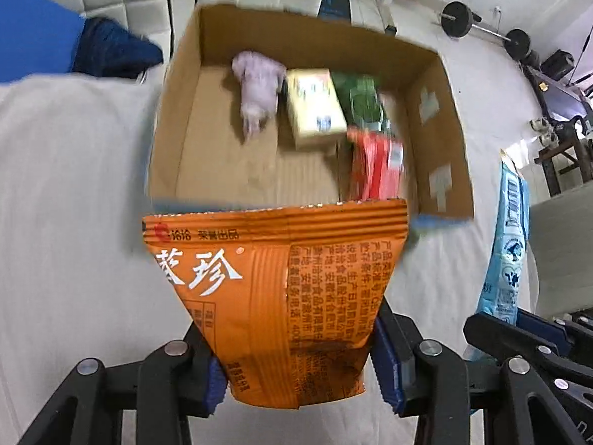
the pale purple plush seen at (256, 88)–the red pack seen at (377, 163) distance (mm) ... 173
required jaw opening for the yellow pack seen at (314, 108) (mm) ... 66
the green pack seen at (361, 98) range from camera (mm) ... 384
more distant of the orange snack bag seen at (279, 289) / the red pack seen at (377, 163) ... red pack
larger camera distance the blue packet seen at (507, 239) or the open cardboard box seen at (218, 163) ... open cardboard box
